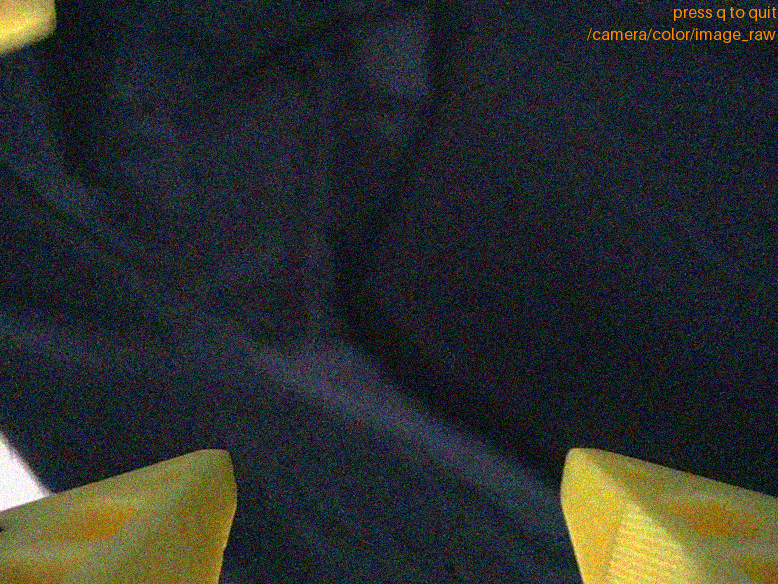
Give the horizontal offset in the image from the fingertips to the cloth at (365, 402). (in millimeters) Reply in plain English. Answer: The off-center distance of the cloth at (365, 402) from the gripper centerline is 11 millimeters to the left.
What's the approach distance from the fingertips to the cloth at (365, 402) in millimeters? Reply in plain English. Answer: Projected onto the approach axis, the distance from the fingertips to the cloth at (365, 402) comes to 77 millimeters.
